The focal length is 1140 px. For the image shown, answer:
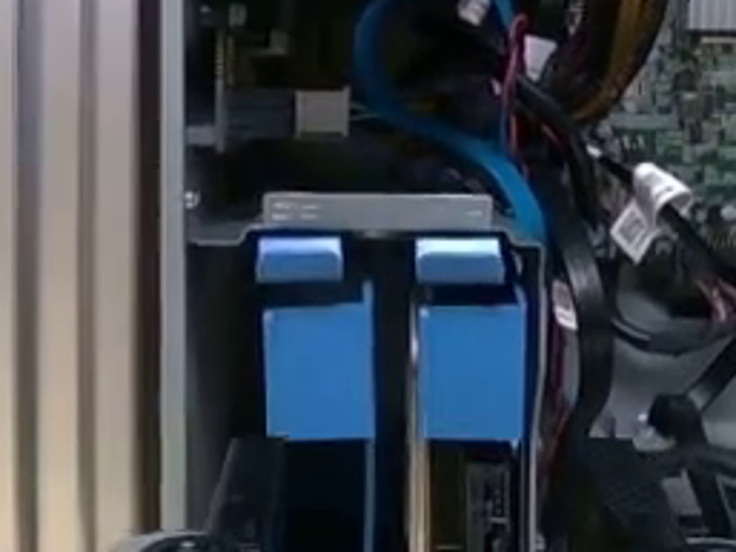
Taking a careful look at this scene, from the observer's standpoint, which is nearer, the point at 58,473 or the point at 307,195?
the point at 307,195

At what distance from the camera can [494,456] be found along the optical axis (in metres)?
0.23

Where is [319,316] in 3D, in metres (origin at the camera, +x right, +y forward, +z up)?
(-0.009, 0.220, -0.007)

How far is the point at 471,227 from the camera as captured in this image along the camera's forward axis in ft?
0.71

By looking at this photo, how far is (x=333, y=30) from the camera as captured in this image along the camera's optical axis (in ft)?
0.93

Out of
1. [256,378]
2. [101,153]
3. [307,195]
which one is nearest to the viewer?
[307,195]

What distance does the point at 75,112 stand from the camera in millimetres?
369

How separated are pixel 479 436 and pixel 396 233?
0.04 metres

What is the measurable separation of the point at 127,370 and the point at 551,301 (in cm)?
17.4

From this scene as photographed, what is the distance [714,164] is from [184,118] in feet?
0.65

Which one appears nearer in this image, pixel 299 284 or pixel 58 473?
pixel 299 284

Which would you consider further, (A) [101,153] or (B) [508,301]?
(A) [101,153]

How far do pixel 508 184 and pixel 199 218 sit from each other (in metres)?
0.07

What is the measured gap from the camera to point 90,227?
0.38m

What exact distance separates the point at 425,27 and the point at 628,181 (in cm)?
6.3

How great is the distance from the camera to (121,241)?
375mm

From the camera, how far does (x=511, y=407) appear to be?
0.22 metres

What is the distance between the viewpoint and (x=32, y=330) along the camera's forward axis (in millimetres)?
380

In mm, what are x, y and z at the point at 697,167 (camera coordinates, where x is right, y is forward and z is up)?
(101, 349, 34)

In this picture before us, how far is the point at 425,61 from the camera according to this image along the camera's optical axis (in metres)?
0.28

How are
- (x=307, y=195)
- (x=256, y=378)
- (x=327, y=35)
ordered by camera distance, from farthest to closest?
(x=327, y=35)
(x=256, y=378)
(x=307, y=195)

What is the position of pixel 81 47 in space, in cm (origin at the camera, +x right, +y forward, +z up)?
(-9.5, 36.6, 7.5)

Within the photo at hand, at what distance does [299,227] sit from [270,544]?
9.8 centimetres
